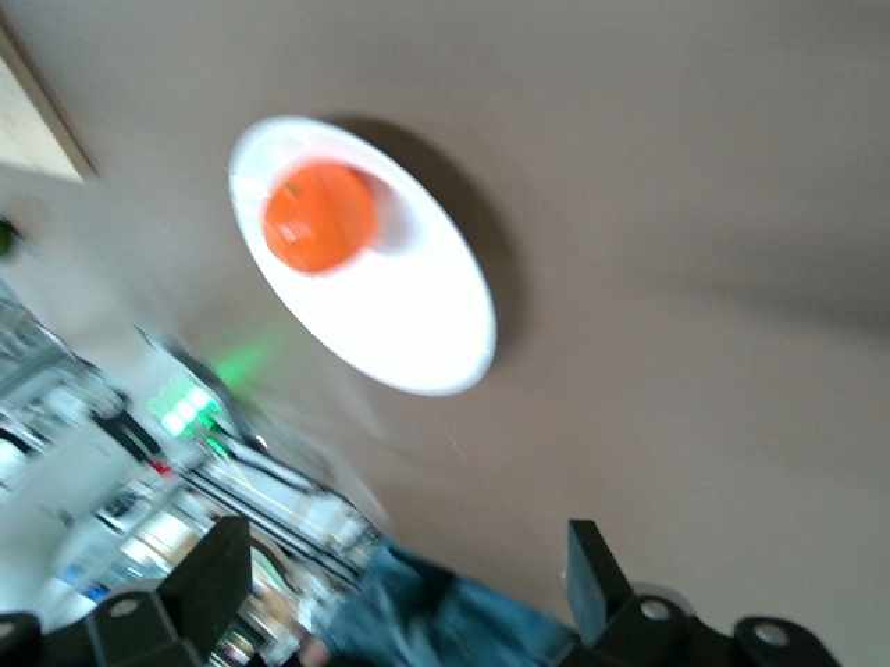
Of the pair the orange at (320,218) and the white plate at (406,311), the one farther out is the white plate.
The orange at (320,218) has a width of 71 millimetres.
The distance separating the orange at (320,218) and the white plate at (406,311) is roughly 115 millimetres.
